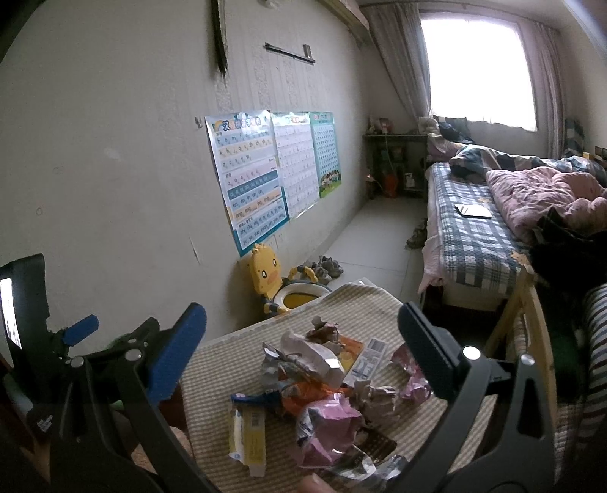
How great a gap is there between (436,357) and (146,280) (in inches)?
30.06

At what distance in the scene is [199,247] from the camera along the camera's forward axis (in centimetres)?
78.3

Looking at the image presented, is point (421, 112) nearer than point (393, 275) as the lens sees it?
No

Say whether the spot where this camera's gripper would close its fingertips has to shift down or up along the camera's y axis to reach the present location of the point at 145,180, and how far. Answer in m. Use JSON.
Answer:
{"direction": "up", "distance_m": 0.209}

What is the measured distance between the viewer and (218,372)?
1.363 feet

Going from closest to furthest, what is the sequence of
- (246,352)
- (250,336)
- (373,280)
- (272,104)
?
1. (246,352)
2. (250,336)
3. (272,104)
4. (373,280)

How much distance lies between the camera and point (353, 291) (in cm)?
58.3

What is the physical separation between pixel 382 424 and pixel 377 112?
2860mm

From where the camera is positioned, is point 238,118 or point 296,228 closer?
point 238,118

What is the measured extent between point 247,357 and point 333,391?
0.731 ft

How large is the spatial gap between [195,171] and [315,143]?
2.998 ft

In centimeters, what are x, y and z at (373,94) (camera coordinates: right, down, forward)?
(83.6, -168.6, 228.5)

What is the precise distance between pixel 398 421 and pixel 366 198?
236.7cm

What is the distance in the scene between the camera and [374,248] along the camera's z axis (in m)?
1.60

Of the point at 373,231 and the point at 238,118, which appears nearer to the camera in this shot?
the point at 238,118

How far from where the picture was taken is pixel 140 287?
58.6 centimetres

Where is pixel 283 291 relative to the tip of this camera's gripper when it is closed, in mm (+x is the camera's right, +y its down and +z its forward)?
(-89, 216, 962)

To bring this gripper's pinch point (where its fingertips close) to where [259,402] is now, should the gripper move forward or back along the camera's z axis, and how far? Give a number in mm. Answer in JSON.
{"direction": "forward", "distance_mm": 179}

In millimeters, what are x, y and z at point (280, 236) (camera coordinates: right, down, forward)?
(-111, -10, 1209)

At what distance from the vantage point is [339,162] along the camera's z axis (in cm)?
177.6

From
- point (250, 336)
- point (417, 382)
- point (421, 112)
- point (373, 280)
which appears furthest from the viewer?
point (421, 112)

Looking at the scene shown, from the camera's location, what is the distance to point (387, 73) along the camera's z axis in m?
2.07

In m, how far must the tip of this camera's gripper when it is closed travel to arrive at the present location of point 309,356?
0.26

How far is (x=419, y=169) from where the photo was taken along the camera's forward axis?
2.30 m

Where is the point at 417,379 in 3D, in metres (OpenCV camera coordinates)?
(0.197, 0.240, 0.309)

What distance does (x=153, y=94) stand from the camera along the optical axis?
1.697 ft

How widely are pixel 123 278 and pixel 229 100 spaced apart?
0.76 m
